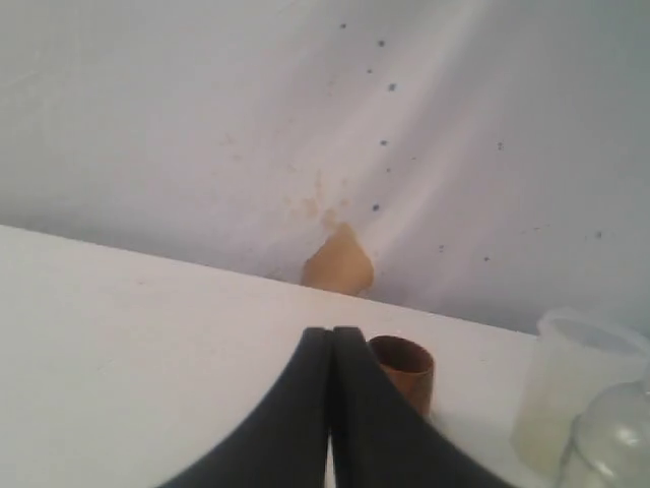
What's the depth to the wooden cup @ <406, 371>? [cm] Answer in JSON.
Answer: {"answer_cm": 49.9}
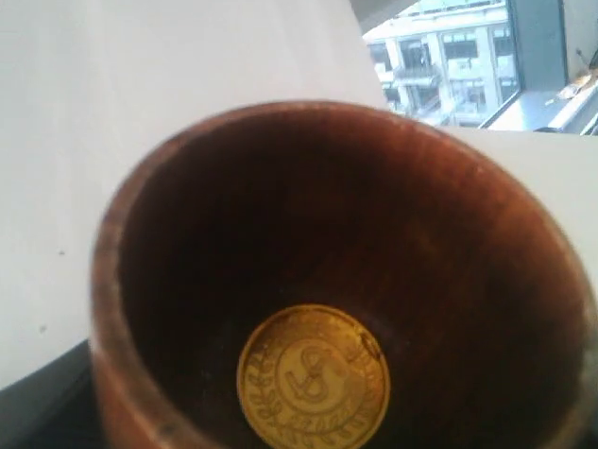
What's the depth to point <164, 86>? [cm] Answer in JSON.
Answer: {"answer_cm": 57.2}
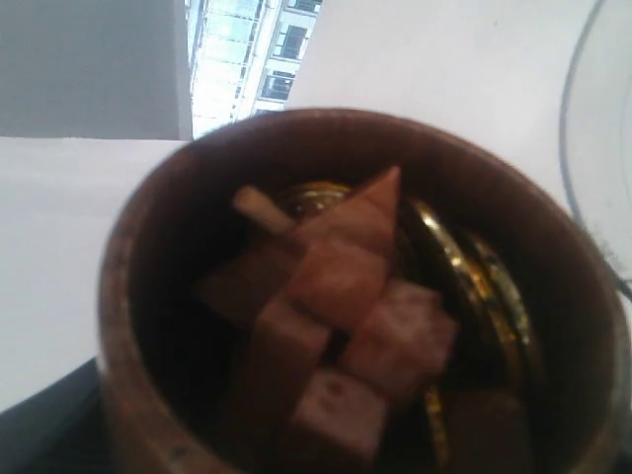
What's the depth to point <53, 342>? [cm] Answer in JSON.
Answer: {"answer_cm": 56.2}
